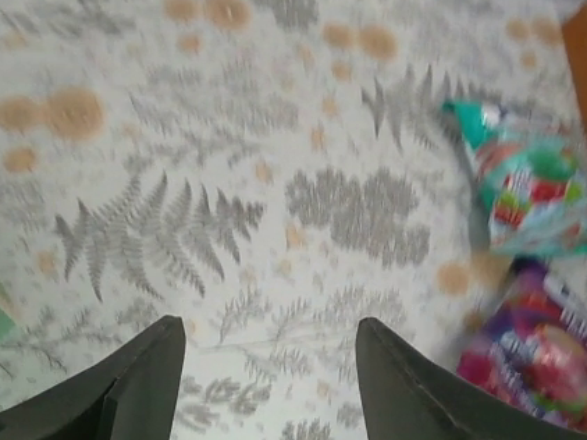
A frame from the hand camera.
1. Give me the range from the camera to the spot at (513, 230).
459 millimetres
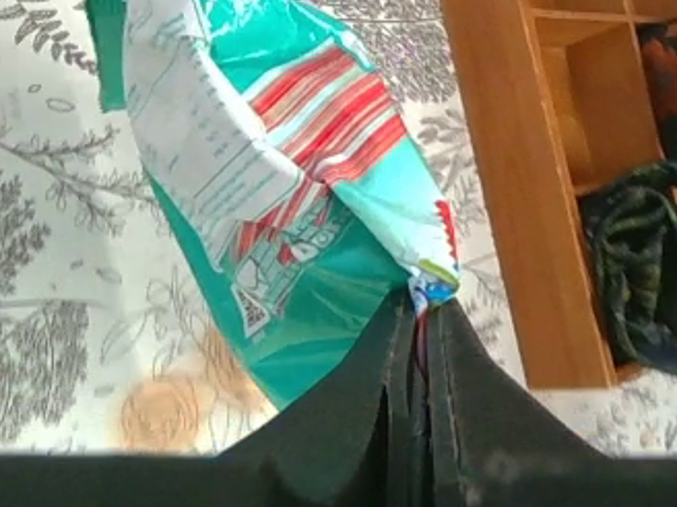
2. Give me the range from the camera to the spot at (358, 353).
112 millimetres
